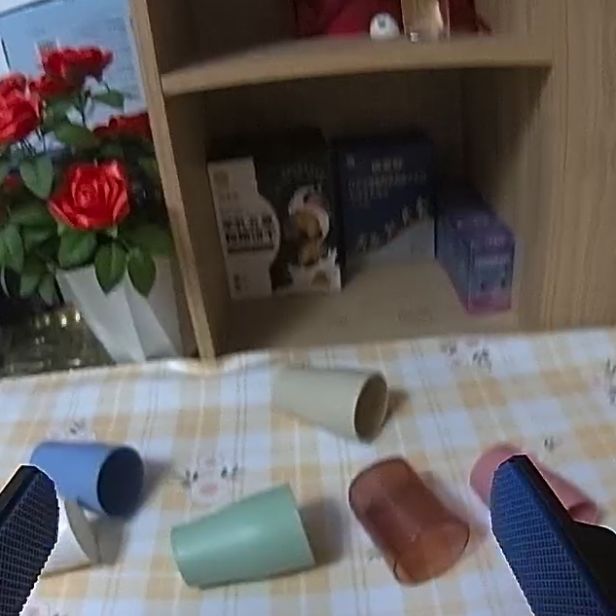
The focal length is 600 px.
(1) Suppose something hits the green cup at (254,536) on the side next to the brown cup at (416,531). Does the green cup at (254,536) move right or left in the image?
a: left b: right
Solution: a
(2) Which of the brown cup at (416,531) or the green cup at (254,536) would a right-to-left scan of the image pass over first?
a: the brown cup b: the green cup
Solution: a
